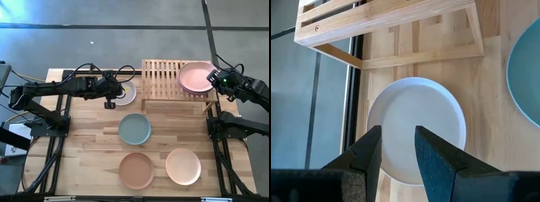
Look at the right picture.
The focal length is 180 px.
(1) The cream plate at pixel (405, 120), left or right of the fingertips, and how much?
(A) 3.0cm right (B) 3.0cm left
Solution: A
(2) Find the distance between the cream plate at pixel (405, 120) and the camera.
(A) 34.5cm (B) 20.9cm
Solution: A
